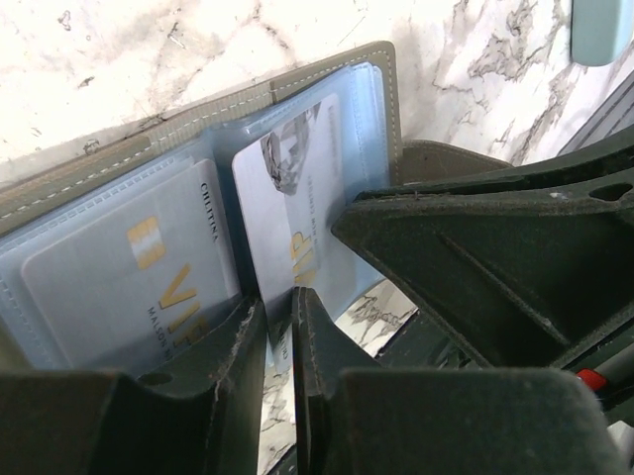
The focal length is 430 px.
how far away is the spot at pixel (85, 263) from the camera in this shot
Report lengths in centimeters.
about 9.1 cm
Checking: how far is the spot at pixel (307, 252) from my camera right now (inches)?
about 5.8 in
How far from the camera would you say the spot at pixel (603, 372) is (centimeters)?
about 12.5 cm
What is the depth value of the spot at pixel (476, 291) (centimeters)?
about 13.5 cm
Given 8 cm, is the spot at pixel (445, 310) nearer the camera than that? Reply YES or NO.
NO
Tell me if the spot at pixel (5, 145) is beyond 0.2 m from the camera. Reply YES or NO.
NO
